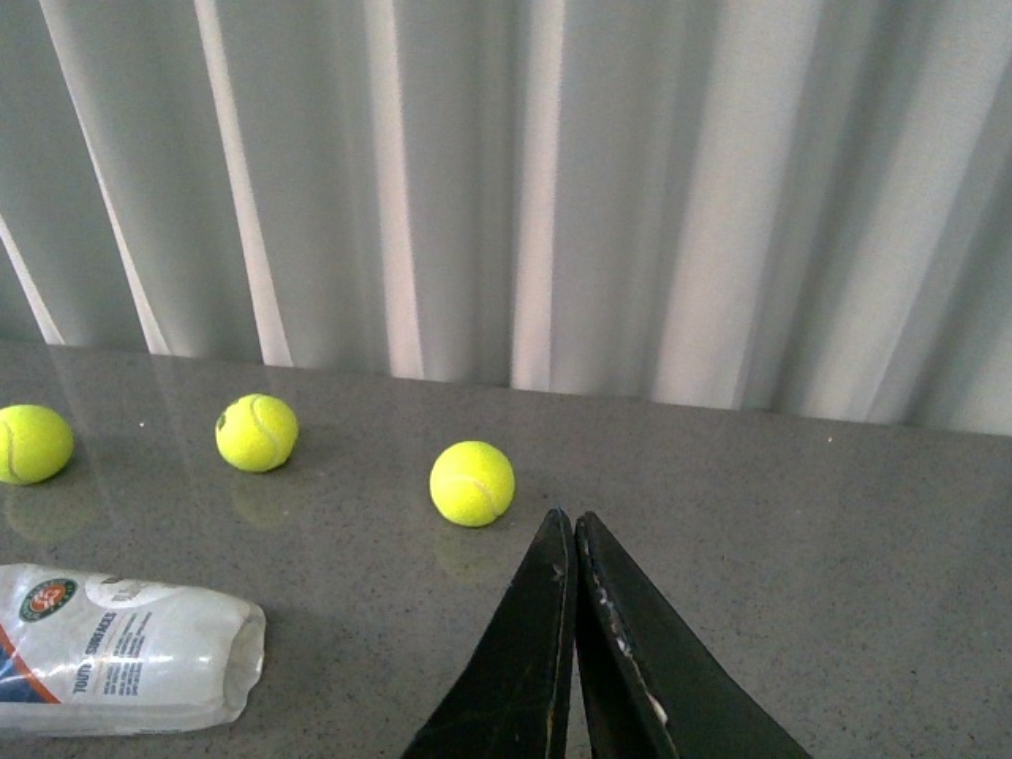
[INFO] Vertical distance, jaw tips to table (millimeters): 285
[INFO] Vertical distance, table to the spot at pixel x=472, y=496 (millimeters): 39
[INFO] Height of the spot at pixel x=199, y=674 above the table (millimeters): 57
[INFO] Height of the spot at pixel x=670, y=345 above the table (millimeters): 64
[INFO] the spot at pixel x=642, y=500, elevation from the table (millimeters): 0
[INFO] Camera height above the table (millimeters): 354
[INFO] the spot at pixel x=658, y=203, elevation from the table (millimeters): 211
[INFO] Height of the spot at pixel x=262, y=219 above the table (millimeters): 178
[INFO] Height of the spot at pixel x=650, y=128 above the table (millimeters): 279
